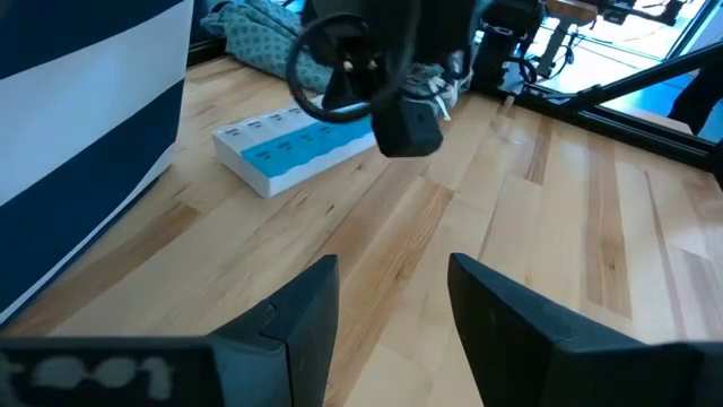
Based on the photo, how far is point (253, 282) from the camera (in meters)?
0.271

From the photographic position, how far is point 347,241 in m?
0.317

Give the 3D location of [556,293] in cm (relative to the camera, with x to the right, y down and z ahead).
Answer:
(16.5, 7.4, 31.2)

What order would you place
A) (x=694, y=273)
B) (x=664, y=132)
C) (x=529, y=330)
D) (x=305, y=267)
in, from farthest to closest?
1. (x=664, y=132)
2. (x=694, y=273)
3. (x=305, y=267)
4. (x=529, y=330)

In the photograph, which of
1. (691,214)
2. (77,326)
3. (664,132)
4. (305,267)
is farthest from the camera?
(664,132)

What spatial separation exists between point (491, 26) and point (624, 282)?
1.340 feet

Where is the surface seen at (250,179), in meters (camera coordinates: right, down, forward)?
(-0.105, -0.026, 0.337)

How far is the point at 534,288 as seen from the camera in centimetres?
31.2

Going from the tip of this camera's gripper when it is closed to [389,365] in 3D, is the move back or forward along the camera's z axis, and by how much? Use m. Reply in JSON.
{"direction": "forward", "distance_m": 0.132}

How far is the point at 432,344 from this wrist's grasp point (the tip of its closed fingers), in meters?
0.172

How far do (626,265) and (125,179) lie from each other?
17.80 inches

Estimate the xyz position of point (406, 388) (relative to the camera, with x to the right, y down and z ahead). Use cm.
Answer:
(2.7, 11.5, 23.2)

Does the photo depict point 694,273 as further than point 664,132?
No

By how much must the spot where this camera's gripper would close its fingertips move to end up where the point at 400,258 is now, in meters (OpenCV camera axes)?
(0.021, 0.024, 0.203)

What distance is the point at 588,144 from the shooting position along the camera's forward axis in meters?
0.546

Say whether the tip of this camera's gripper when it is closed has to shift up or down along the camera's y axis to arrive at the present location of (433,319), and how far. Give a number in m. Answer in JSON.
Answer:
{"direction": "down", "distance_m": 0.064}

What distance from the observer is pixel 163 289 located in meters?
0.253

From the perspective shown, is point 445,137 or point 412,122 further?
point 445,137

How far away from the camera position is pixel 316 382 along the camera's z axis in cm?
7.7

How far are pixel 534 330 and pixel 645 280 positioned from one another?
36.9cm

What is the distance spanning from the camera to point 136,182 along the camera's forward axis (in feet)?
0.965

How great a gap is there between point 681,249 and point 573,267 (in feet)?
0.505

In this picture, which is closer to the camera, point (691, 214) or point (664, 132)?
point (691, 214)

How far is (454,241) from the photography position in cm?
34.0

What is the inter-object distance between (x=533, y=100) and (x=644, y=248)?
306 mm

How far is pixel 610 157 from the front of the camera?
526mm

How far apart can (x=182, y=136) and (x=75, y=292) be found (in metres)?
0.198
